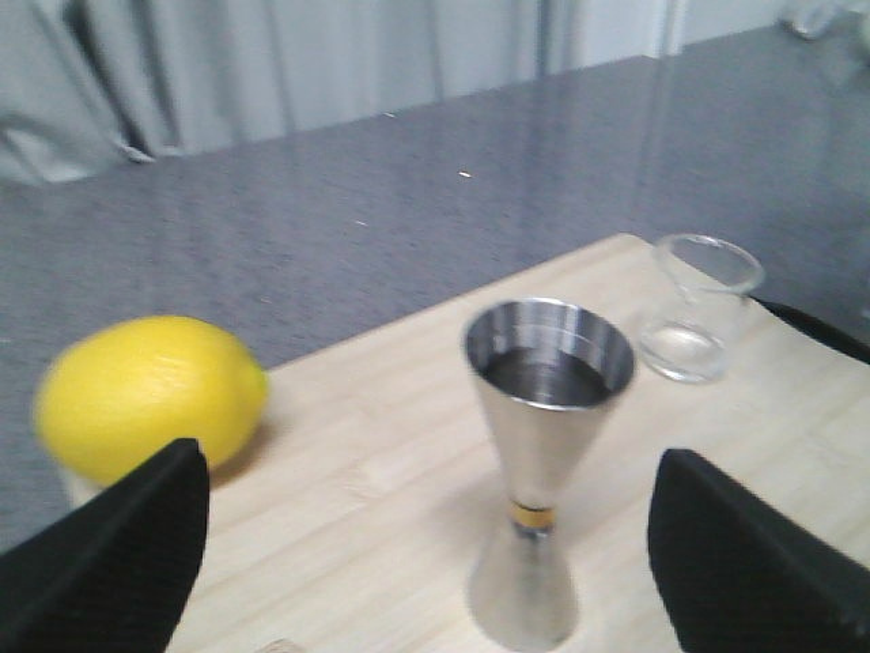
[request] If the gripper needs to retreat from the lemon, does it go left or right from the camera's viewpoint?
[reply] right
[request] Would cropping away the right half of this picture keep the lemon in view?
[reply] yes
